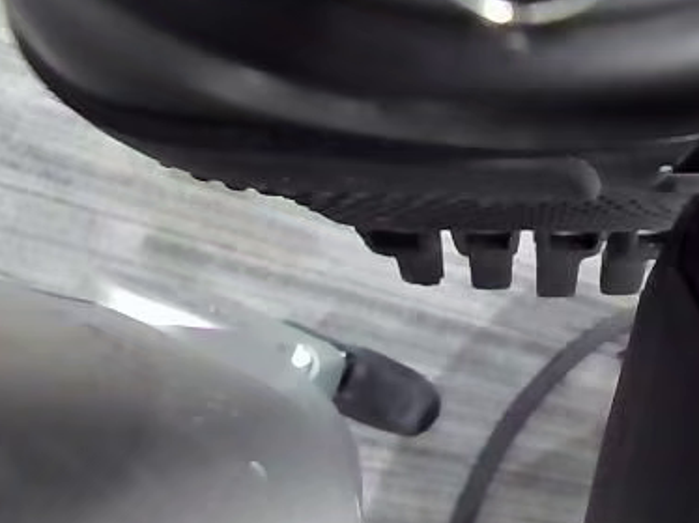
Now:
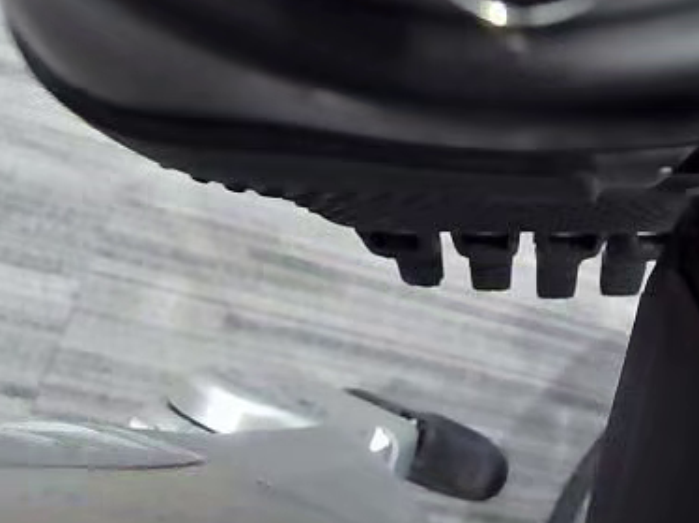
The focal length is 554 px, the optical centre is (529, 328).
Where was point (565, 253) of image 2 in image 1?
on the gripper
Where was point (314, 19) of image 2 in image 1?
on the gripper
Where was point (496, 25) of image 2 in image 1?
moved
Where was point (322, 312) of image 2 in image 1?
[249, 239]
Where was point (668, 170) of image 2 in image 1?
on the gripper
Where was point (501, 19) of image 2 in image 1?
moved
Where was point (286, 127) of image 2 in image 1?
on the gripper
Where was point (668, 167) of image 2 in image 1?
on the gripper
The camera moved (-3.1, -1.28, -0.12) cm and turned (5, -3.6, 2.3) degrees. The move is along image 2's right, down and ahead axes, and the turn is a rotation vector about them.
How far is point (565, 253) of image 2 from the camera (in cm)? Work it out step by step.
Same point in image 1: it moves with the camera, so can't triangulate
Depth ~ 11.8 cm
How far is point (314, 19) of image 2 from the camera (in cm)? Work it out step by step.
Same point in image 1: it moves with the camera, so can't triangulate
Depth ~ 4.6 cm
